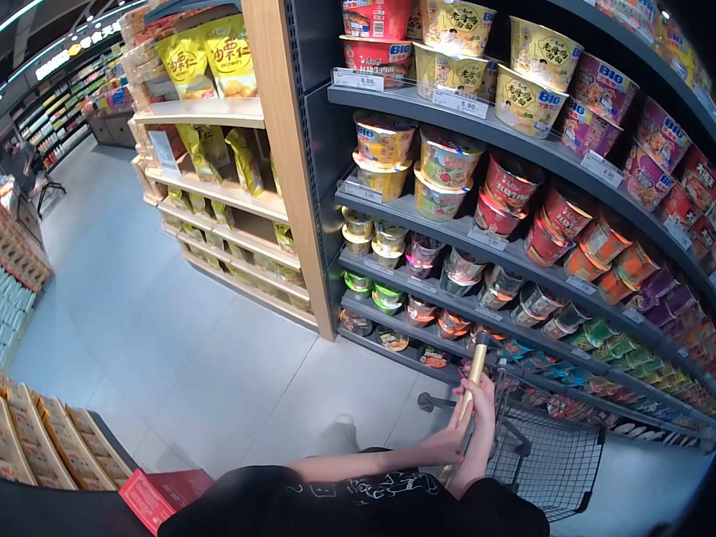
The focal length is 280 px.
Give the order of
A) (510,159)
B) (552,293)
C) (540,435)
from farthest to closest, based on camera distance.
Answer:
(540,435), (552,293), (510,159)

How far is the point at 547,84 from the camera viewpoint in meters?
0.299

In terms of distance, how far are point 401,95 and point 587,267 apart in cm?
56.7

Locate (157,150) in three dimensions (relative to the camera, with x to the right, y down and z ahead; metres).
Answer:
(-0.810, -0.496, 0.838)

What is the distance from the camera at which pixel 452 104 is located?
41.4 cm

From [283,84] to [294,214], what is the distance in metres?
0.363

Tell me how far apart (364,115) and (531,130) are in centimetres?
36.0

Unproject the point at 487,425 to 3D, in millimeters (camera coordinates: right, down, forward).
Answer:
(249, 290, 417)

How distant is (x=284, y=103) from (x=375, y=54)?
19.6 cm

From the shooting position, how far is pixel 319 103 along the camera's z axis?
0.492 metres

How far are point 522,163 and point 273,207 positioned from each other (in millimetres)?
686

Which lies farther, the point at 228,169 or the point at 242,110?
the point at 228,169

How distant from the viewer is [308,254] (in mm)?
847

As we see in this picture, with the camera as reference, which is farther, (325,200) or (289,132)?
(325,200)

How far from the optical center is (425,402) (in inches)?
46.11

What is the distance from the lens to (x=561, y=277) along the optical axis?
1.905 ft

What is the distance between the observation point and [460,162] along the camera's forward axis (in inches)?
19.74

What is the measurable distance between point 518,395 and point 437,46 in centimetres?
146.1

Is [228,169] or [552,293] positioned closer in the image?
[552,293]

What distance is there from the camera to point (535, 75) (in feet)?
0.987

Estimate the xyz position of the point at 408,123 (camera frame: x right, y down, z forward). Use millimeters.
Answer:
(118, -316, 544)

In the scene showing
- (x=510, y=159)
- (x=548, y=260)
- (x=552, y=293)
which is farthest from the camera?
(x=552, y=293)

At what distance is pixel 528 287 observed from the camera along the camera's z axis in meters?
0.755
